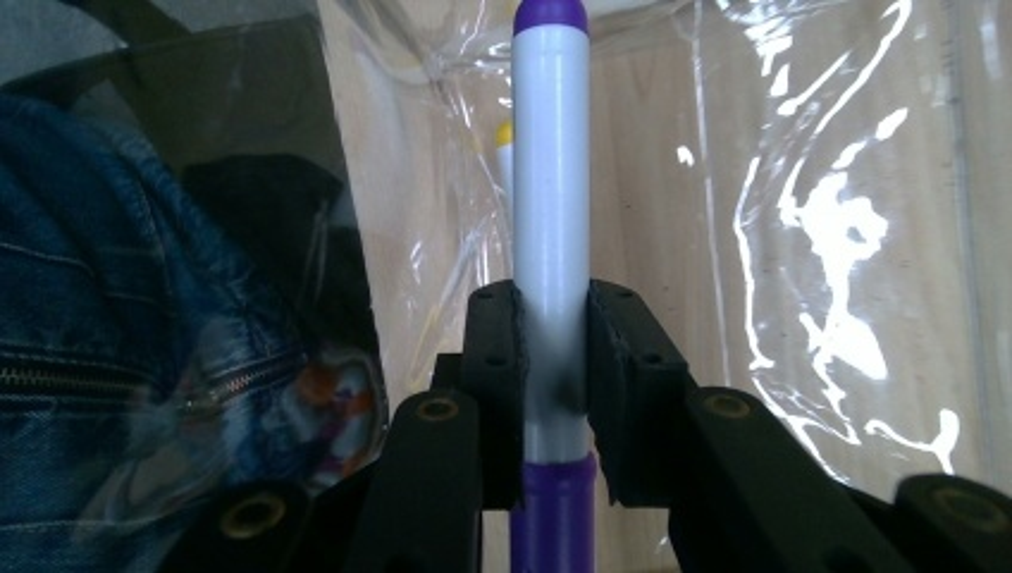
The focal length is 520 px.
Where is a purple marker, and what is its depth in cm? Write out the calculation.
Location: (552, 524)
Edge pixels: (520, 286), (586, 286)
Span in the image = 586 − 520 = 66 px
True span ≈ 1.4 cm
Distance = focal length × true span ÷ span in the image = 520 × 1.4 ÷ 66 = 11.0 cm
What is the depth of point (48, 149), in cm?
26.8
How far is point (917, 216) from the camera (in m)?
0.20
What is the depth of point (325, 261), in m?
0.30
